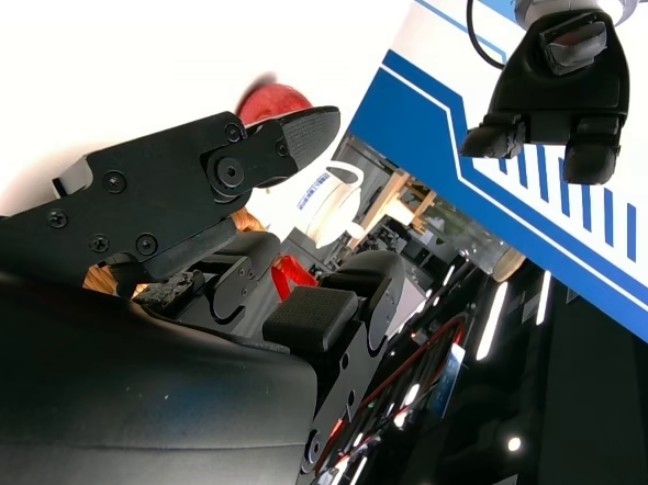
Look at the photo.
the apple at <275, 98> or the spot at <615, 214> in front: The apple at <275, 98>
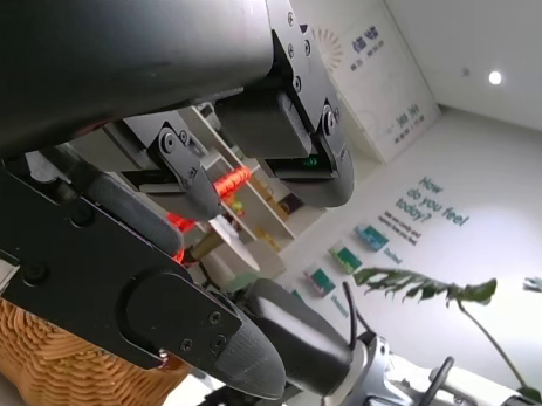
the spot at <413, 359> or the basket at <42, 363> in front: The basket at <42, 363>
